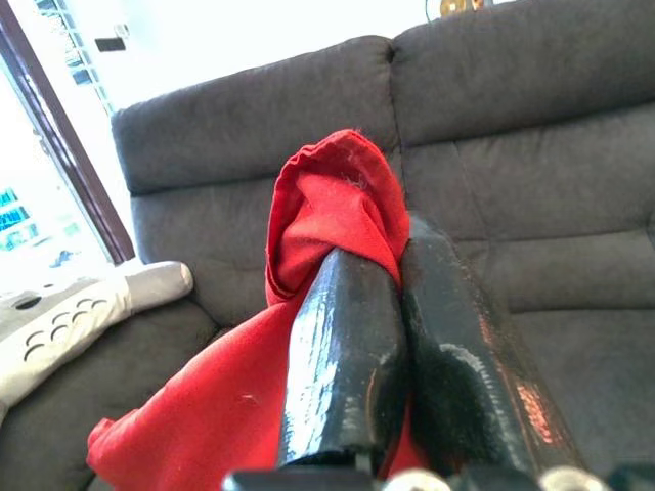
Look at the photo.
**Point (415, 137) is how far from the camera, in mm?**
~769 mm

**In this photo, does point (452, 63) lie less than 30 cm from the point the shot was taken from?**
Nope

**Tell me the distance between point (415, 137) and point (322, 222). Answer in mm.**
~736 mm

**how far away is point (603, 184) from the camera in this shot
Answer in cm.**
~65 cm

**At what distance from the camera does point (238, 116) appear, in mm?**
~838 mm

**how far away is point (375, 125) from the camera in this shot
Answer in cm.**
~78 cm

